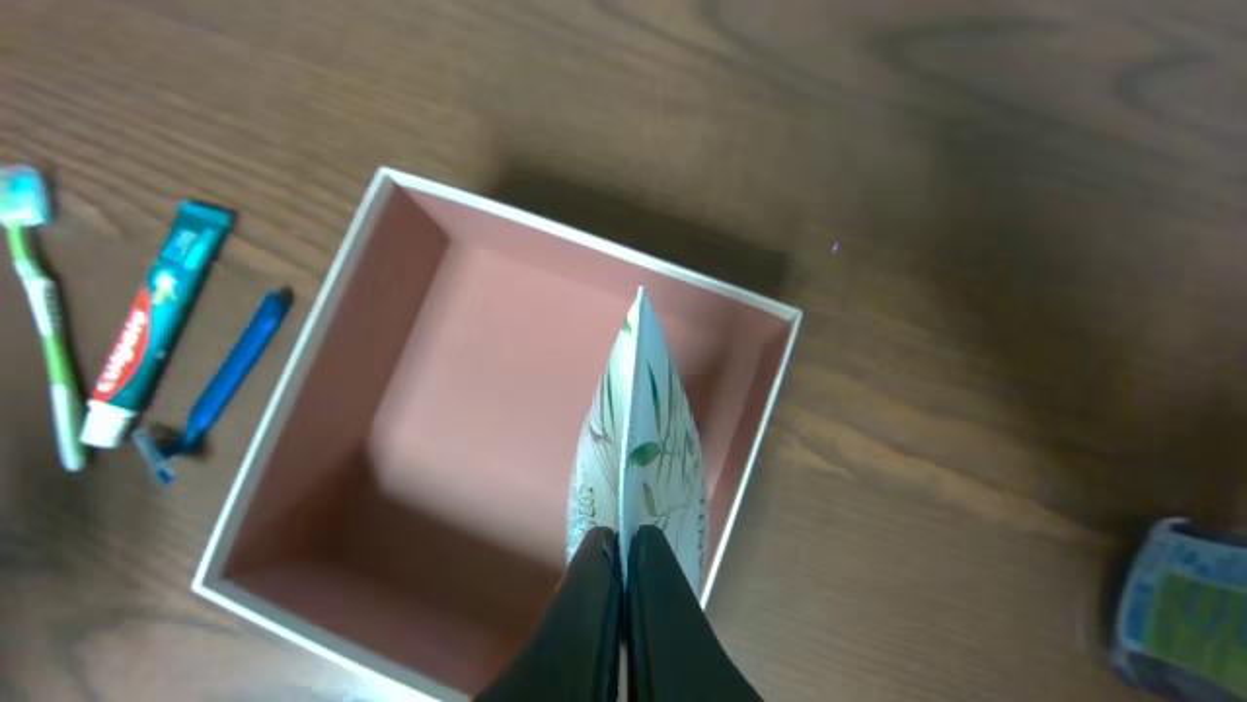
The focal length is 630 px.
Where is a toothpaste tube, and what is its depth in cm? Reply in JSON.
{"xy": [201, 225], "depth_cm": 36.4}
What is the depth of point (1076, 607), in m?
0.309
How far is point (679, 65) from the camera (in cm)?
37.1
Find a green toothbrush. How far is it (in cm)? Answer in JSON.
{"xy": [67, 400], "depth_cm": 35.2}
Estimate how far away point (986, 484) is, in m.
0.321
